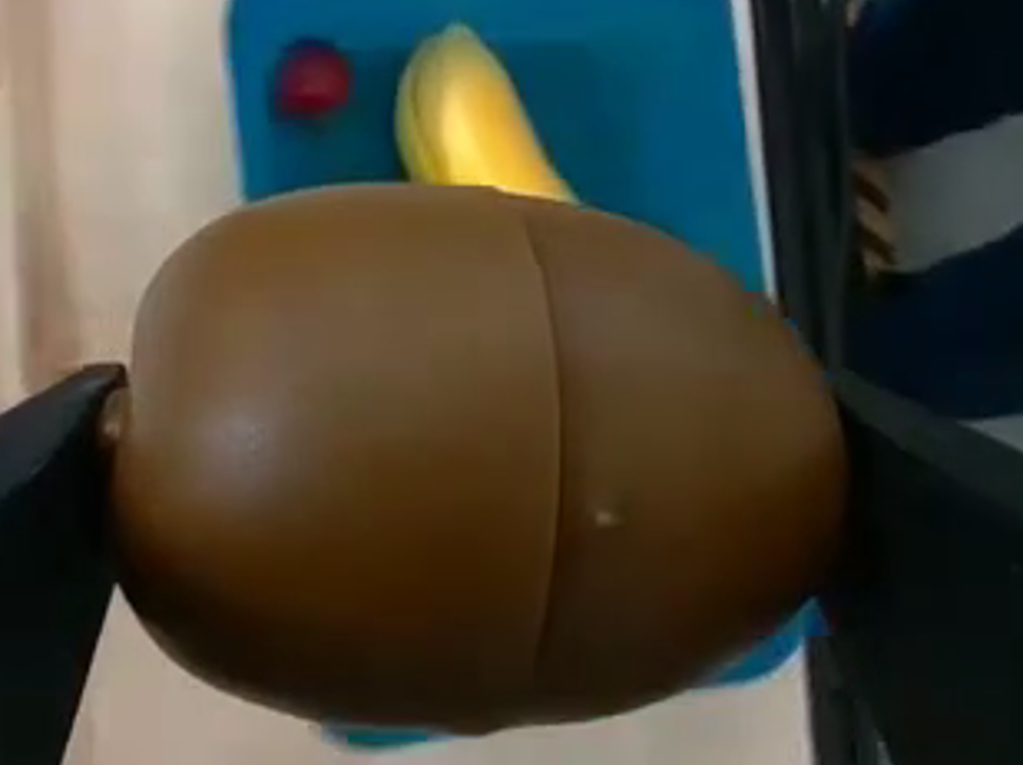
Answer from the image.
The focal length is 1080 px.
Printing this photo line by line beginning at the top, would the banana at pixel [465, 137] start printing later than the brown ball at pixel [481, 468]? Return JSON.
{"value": "no"}

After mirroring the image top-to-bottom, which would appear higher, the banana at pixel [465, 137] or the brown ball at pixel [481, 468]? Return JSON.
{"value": "the brown ball"}

